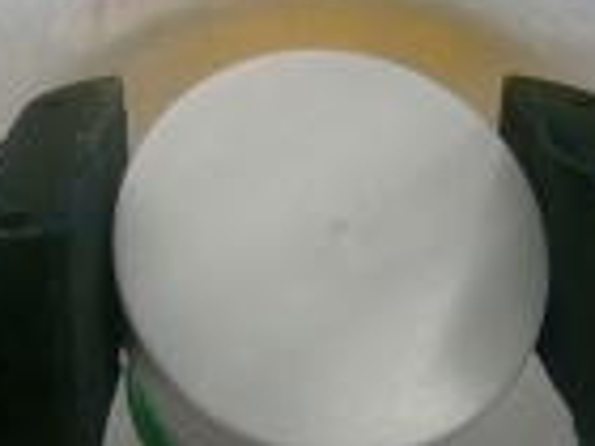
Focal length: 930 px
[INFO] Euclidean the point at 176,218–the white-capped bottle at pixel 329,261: 16 millimetres.
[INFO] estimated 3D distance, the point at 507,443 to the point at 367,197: 63 millimetres.
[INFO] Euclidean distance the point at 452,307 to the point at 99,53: 114 millimetres.
